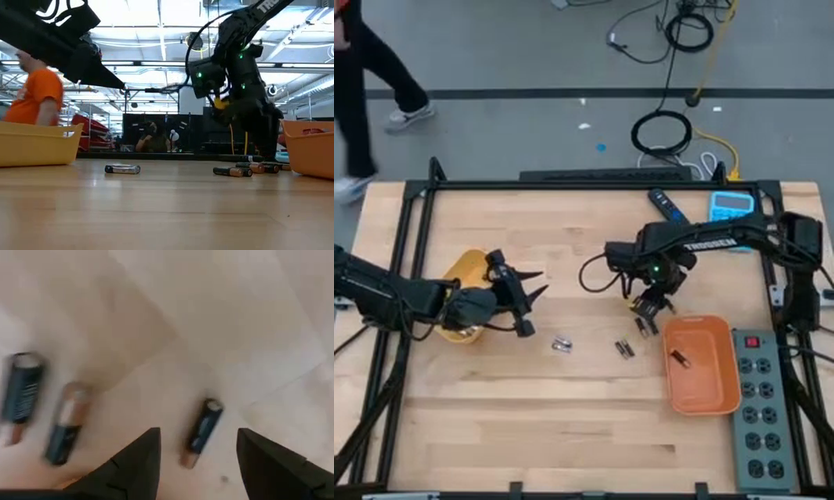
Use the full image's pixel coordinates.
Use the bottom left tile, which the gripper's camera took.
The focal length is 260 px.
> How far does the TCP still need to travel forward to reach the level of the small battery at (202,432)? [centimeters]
about 2.0 centimeters
